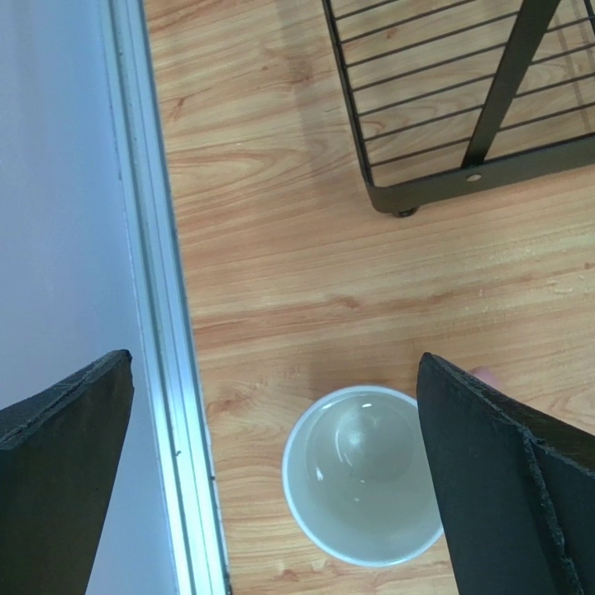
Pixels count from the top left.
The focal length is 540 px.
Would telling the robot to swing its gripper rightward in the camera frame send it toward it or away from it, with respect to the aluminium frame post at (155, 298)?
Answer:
away from it
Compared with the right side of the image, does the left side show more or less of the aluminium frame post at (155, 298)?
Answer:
more
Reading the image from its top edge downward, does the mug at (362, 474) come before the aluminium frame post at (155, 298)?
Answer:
no
